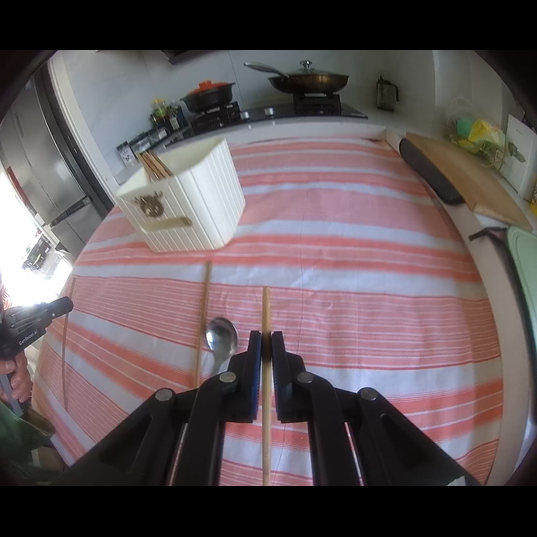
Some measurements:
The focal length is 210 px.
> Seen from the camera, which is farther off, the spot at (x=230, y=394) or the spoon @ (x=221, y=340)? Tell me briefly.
The spoon @ (x=221, y=340), I'd say.
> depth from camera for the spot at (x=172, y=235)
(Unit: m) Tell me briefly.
0.265 meters, roughly.
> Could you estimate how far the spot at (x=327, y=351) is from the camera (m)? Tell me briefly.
0.179 meters, roughly.
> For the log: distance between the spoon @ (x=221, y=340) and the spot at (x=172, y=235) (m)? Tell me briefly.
approx 0.167 meters
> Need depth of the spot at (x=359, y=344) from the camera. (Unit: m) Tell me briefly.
It's about 0.176 meters away.
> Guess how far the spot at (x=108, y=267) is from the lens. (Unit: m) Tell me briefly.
I'd estimate 0.328 meters.
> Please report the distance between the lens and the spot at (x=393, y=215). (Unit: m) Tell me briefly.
Its depth is about 0.258 meters.
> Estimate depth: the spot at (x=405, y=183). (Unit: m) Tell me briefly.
Depth: 0.303 meters.
